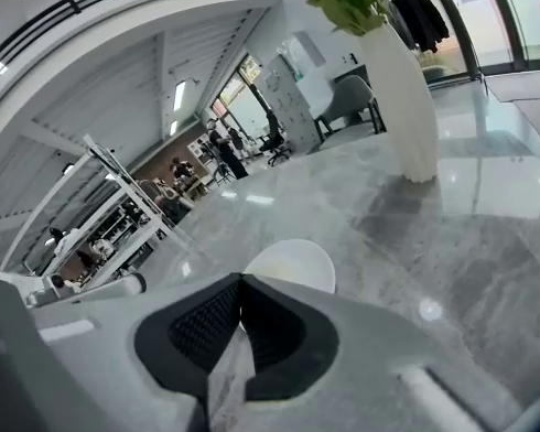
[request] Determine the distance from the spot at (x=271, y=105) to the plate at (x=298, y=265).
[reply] Approx. 3.59m
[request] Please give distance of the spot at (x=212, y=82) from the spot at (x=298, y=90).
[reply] Approx. 3.04m
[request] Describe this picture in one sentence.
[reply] A gripper with dark, textured fingertips points at a pale round dish on a shiny grey marbled surface, with a tall white vase holding greenery nearby and people and chairs in a large room beyond.
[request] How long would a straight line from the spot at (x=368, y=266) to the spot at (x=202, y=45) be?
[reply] Approx. 3.85m
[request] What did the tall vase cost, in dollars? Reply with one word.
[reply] Unknown
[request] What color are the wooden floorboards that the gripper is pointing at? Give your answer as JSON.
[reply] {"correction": "The surface is not wooden floorboards; it looks like polished, marble-like stone", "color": "grey"}
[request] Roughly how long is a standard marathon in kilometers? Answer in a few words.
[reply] About 42 kilometers
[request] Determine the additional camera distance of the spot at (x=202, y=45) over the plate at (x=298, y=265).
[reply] Approx. 1.71m
